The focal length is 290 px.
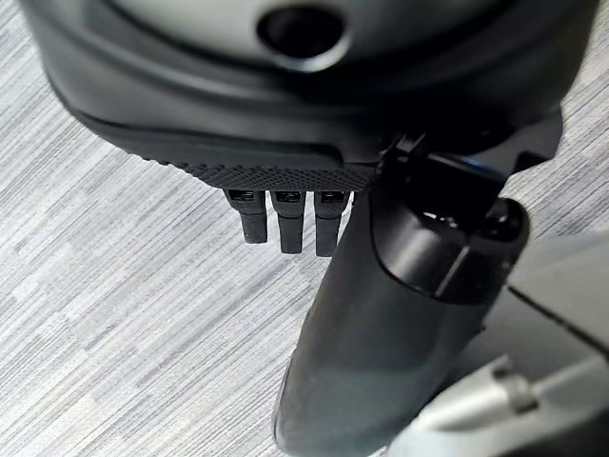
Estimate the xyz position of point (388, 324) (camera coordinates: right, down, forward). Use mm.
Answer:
(16, 20, 67)

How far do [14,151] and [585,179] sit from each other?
1.12 m

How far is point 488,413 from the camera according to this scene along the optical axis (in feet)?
0.28

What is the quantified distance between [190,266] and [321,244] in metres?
0.49

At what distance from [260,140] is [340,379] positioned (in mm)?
68

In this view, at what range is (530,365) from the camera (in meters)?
0.09

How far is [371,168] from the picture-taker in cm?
6.8

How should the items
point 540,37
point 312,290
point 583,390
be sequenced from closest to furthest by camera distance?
point 540,37 < point 583,390 < point 312,290

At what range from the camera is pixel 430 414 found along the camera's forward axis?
0.09 metres

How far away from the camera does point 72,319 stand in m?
0.61

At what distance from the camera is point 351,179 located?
0.08m

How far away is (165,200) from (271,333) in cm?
34.2

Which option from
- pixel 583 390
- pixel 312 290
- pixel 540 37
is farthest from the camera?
pixel 312 290

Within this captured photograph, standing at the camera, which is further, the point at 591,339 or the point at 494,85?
the point at 591,339

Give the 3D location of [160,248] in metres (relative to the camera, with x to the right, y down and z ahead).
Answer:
(-0.319, 0.020, 0.588)

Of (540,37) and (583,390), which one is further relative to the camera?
(583,390)

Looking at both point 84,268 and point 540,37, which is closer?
point 540,37

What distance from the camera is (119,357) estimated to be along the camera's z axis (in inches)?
23.68

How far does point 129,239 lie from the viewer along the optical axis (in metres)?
0.59

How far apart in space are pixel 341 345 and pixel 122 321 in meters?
0.68

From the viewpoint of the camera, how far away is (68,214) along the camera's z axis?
599 millimetres

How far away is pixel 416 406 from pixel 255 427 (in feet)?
2.02

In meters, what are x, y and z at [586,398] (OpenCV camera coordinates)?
(0.069, 0.041, 0.074)
